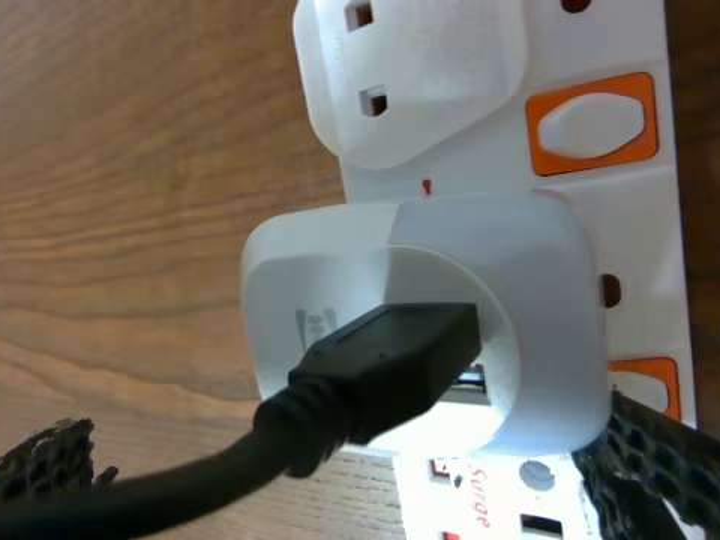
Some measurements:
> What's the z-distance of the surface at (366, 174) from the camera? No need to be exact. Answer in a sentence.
From the viewpoint of this photo, the surface at (366, 174) is 12 cm away.
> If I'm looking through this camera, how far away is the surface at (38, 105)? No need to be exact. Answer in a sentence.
The surface at (38, 105) lies at roughly 21 cm from the camera.
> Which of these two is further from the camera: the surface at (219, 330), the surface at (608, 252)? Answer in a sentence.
For the surface at (219, 330) versus the surface at (608, 252), the deeper object is the surface at (219, 330).
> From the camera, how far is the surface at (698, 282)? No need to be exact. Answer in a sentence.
The surface at (698, 282) lies at roughly 11 cm from the camera.
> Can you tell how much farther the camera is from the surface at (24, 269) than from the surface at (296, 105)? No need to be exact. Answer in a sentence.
Behind the surface at (296, 105), at a greater camera distance, sits the surface at (24, 269), by 9 cm.
